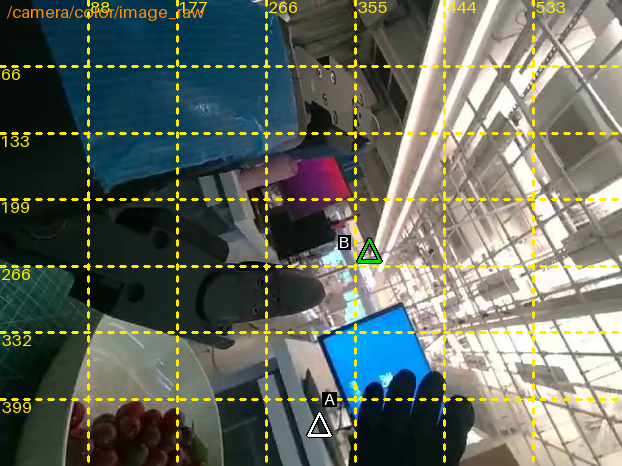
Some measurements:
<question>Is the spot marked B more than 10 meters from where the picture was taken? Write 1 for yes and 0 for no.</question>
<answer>0</answer>
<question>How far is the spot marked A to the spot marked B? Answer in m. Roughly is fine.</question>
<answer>4.3</answer>
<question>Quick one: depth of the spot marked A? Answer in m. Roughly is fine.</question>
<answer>1.2</answer>
